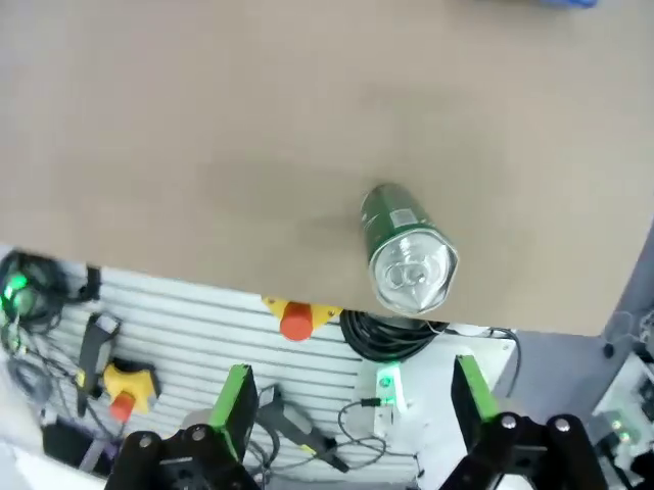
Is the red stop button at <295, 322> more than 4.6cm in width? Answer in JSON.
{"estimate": false}
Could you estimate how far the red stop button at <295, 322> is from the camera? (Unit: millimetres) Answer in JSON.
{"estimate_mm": 368}
